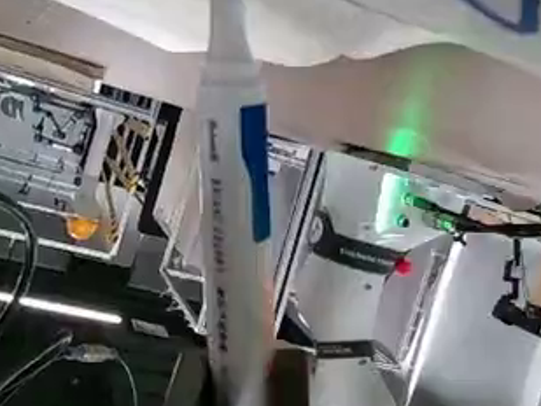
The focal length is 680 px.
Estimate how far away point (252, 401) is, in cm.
13.4
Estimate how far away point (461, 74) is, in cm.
21.7
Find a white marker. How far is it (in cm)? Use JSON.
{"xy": [231, 93], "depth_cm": 12.2}
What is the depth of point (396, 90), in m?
0.29
